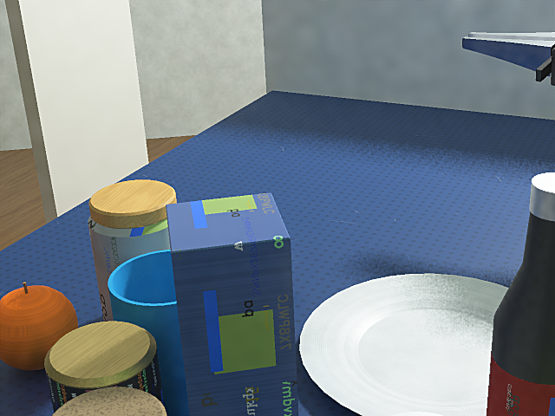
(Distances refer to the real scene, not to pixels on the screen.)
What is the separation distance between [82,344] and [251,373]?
11.7 centimetres

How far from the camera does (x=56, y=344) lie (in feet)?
1.790

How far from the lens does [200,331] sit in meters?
0.506

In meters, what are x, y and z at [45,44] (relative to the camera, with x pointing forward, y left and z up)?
(1.786, 0.512, 0.361)

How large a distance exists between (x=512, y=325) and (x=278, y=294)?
0.141m

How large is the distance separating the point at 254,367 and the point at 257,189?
537 millimetres

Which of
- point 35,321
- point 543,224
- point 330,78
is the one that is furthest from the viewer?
point 330,78

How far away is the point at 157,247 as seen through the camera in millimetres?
697

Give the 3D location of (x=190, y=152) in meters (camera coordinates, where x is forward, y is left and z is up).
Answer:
(1.182, 0.127, 0.082)

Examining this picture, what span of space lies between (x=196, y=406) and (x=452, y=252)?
422 millimetres

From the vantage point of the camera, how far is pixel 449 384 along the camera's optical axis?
2.151ft

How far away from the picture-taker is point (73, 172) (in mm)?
1933

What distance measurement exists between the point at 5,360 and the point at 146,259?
15.3 cm

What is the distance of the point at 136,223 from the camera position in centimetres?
68.4

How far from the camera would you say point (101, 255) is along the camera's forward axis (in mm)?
703

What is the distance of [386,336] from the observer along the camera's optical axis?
721 millimetres

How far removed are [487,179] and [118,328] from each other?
622 millimetres

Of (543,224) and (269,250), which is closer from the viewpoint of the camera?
(543,224)

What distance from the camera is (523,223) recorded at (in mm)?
921

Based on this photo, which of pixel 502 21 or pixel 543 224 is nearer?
pixel 543 224

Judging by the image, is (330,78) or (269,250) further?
(330,78)

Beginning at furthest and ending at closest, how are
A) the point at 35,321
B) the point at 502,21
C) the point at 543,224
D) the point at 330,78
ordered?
the point at 330,78
the point at 502,21
the point at 35,321
the point at 543,224

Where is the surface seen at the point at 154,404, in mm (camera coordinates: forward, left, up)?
(442, 67, -107)
